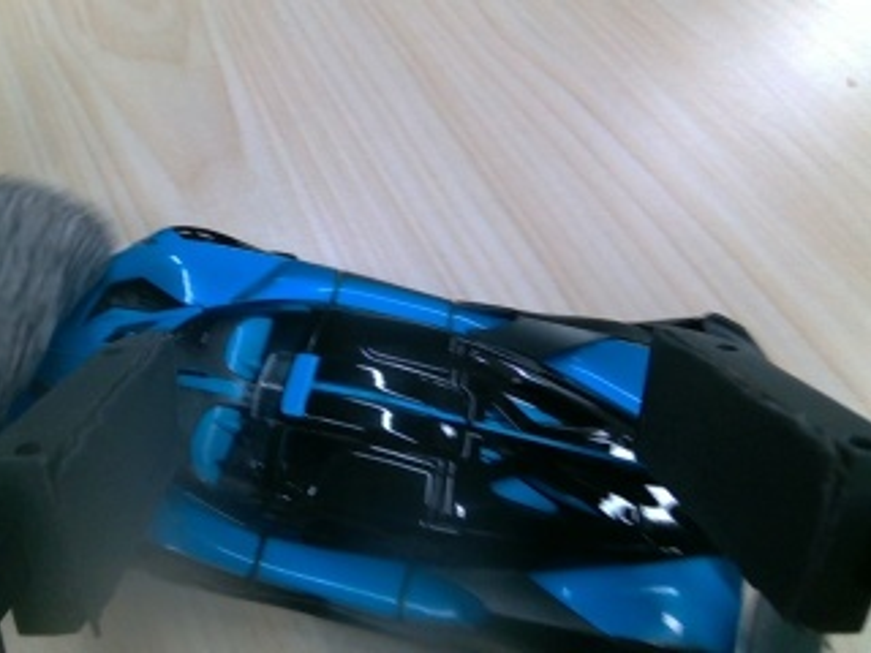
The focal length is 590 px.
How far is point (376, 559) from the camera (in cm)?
9.9
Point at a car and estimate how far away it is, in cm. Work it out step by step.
Location: (412, 485)
Endpoints: (366, 619), (421, 294)
Span in pixels = √((421 - 366)² + (619 - 294)²) = 330 px
Physical span ≈ 6.1 cm
Distance = focal length · physical span / span in pixels = 590 · 6.1 / 330 = 10.9 cm
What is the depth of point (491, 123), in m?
0.185
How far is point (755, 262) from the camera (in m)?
0.165
